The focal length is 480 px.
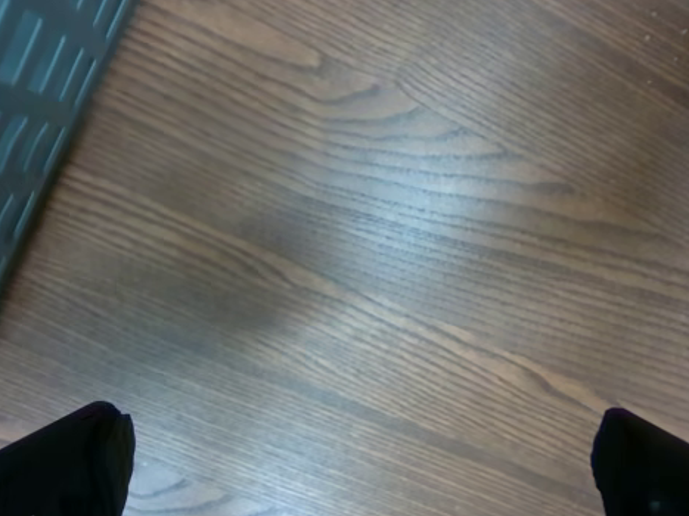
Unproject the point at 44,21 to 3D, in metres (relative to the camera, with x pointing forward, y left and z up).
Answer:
(0.176, 0.109, 0.086)

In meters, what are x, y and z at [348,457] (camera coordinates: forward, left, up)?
(0.328, -0.003, -0.138)

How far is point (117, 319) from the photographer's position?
0.300 metres

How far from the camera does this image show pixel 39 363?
0.299 metres

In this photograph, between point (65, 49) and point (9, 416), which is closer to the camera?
point (65, 49)

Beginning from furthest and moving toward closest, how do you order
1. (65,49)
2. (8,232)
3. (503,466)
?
(503,466) > (8,232) > (65,49)

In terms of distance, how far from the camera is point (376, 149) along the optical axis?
0.303 metres

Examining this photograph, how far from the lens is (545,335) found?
330mm

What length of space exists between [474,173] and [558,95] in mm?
75

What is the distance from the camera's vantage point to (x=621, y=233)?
1.071 ft

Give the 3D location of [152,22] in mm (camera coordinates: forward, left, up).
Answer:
(280, 111, 137)

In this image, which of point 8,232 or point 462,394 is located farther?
point 462,394

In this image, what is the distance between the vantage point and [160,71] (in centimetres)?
28.4

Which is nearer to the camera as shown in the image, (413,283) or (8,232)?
(8,232)

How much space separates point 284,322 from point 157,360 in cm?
8.4

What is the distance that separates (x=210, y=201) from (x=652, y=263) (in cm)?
30.5

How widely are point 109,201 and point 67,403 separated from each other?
13.1 cm

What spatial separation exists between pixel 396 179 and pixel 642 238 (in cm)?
18.0

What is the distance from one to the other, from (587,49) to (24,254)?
376 mm

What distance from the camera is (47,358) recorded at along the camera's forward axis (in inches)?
11.77

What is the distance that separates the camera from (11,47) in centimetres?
16.4

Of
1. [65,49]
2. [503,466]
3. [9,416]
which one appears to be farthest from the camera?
[503,466]

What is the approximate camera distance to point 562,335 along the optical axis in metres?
0.332
